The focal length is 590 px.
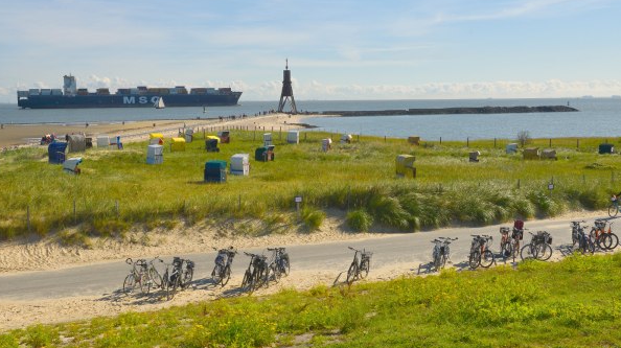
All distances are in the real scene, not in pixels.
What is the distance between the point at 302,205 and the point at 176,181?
12.5 meters

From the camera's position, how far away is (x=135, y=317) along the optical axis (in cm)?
1590

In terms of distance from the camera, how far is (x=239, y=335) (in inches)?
500

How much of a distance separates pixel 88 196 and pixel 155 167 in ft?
55.5

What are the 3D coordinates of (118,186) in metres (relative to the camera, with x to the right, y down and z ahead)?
(-10.78, 0.71, 32.92)

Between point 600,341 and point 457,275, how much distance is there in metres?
8.41

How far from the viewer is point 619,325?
12450mm

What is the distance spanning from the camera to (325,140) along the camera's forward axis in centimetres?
6230

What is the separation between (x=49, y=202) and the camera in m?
27.1

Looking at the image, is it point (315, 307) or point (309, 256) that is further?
point (309, 256)

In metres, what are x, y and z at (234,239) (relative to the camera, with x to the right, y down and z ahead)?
(-3.38, 2.94, 26.24)

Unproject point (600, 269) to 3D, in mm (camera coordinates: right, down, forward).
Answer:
(9361, 3070, 19237)

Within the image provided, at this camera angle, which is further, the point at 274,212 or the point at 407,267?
the point at 274,212

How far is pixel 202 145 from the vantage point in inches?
2581

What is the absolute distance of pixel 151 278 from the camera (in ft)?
64.6

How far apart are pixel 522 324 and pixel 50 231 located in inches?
788

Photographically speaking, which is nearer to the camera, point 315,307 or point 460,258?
point 315,307

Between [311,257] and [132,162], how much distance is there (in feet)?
96.5

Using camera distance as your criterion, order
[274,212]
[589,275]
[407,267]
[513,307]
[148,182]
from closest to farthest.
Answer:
1. [513,307]
2. [589,275]
3. [407,267]
4. [274,212]
5. [148,182]

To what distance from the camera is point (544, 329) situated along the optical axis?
1238 cm

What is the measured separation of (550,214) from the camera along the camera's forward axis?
1261 inches

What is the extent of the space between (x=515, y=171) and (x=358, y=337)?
3469 cm

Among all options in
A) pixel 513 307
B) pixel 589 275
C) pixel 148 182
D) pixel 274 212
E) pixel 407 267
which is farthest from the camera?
pixel 148 182
